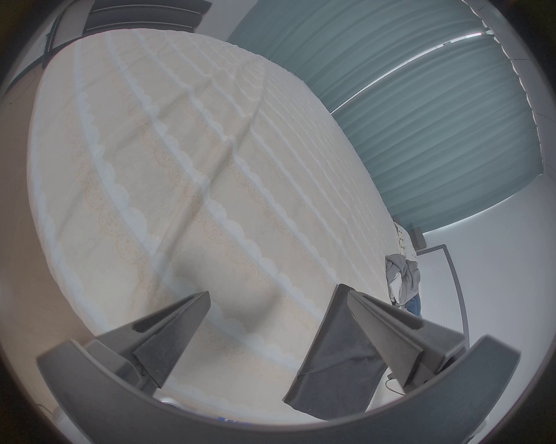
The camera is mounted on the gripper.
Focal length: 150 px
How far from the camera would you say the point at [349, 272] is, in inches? About 11.7 inches.
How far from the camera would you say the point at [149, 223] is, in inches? About 4.1 inches.
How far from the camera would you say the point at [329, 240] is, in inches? About 11.0 inches.
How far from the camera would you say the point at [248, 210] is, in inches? About 7.1 inches.
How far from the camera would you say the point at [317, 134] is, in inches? About 18.9 inches.
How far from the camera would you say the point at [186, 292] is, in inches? About 4.2 inches.
